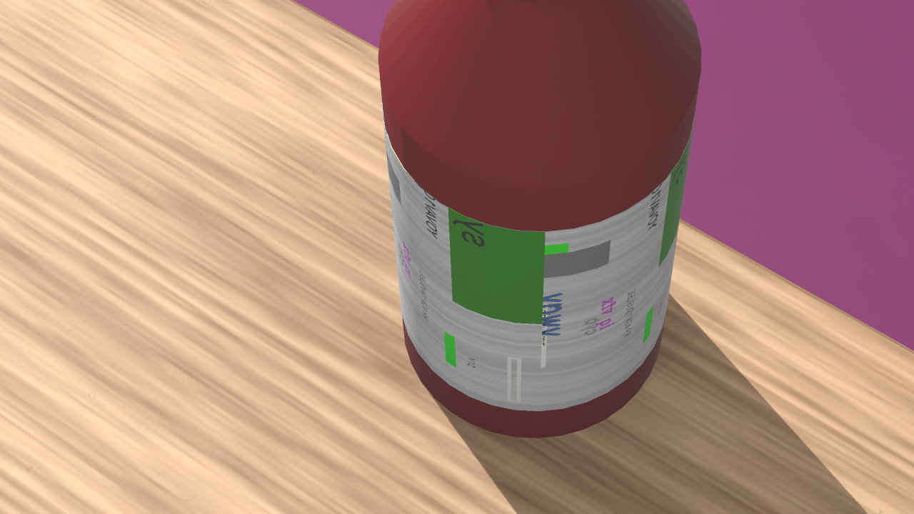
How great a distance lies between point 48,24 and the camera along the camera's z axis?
0.543 meters

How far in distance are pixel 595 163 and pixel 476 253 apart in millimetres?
40

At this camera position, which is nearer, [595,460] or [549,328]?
[549,328]

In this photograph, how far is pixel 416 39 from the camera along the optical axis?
381 mm

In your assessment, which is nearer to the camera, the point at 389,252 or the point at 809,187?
the point at 389,252

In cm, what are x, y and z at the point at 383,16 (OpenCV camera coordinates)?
(-5.6, -18.3, 146.7)

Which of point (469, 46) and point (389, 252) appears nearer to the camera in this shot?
point (469, 46)

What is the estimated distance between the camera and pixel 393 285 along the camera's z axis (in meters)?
0.497

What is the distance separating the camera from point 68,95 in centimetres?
53.0

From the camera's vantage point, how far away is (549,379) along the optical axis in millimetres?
447

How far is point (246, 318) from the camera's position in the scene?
1.617ft

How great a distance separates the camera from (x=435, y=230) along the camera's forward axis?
40.7 centimetres

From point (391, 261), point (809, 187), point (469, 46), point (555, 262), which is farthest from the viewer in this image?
point (809, 187)

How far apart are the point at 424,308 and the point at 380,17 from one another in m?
1.043

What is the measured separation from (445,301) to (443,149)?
0.193 ft

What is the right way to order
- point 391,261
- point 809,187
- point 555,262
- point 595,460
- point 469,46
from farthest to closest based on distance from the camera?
point 809,187 > point 391,261 > point 595,460 > point 555,262 > point 469,46

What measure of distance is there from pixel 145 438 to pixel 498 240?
126 mm

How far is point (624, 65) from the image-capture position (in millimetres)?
371

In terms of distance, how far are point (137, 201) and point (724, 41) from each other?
99.0cm

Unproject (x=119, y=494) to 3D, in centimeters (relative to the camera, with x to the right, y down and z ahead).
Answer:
(-8.2, 5.7, 46.8)

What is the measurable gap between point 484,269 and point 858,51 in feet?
3.558

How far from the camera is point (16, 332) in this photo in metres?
0.492

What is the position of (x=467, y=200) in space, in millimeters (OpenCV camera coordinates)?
(2, -11, 388)
